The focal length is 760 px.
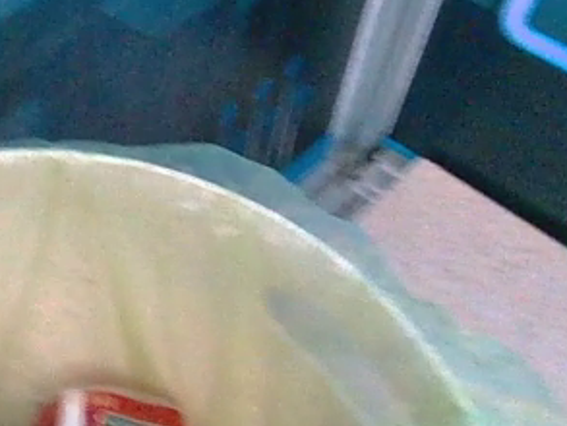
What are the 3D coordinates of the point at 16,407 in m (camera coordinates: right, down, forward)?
(-0.126, 0.092, 0.345)

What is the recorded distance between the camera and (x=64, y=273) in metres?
0.290

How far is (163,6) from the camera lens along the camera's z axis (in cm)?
38.5

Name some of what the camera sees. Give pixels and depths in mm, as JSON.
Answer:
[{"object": "bin", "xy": [349, 374], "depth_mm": 260}]

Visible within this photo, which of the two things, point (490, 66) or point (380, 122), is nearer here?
point (490, 66)

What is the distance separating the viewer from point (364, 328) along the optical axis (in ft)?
0.795

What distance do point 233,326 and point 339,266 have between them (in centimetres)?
6.9

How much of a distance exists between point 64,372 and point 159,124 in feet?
0.572

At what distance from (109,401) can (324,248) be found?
142mm

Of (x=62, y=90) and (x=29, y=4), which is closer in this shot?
(x=29, y=4)

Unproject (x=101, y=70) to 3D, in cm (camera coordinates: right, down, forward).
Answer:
(-9.2, -7.2, 37.1)

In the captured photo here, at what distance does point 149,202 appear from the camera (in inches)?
10.25

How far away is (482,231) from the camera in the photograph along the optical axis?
2.177 feet

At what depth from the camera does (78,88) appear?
36.4cm

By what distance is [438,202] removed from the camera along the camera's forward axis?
2.219 ft

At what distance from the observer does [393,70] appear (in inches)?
26.37

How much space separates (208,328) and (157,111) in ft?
0.598

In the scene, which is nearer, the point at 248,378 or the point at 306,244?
the point at 306,244
